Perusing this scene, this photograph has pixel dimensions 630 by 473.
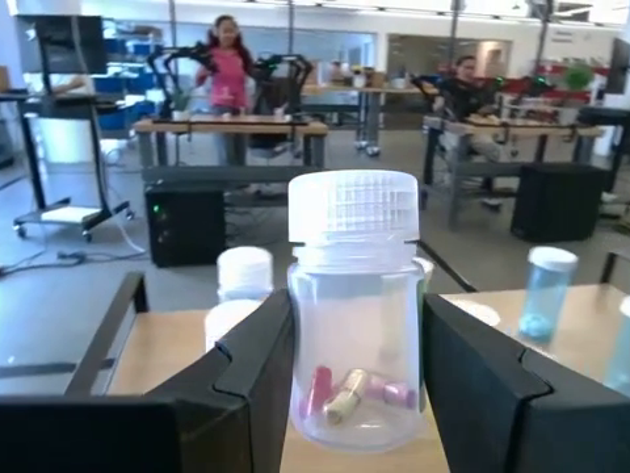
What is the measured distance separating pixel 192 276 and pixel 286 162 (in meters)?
1.371

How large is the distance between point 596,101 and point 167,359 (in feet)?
14.219

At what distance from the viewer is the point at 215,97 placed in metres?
3.403

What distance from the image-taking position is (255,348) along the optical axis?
73 millimetres

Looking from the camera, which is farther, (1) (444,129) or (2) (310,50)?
(2) (310,50)

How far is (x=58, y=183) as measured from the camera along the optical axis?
4079mm

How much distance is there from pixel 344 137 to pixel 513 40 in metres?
2.371

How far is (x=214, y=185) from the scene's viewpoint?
282.3cm

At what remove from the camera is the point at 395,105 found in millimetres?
5595

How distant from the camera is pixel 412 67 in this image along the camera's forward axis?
5.354 metres

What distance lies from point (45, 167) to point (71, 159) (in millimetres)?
280

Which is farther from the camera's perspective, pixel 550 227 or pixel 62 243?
pixel 550 227

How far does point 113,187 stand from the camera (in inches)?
155.20

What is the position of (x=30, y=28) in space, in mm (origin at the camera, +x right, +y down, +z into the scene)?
(-1859, -1362, 2804)

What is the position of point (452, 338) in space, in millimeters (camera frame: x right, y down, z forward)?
(27, 20, 82)

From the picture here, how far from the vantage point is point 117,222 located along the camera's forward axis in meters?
3.391

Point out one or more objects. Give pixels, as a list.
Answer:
- clear white-capped bottle [355,315]

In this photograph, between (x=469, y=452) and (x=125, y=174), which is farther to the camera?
(x=125, y=174)
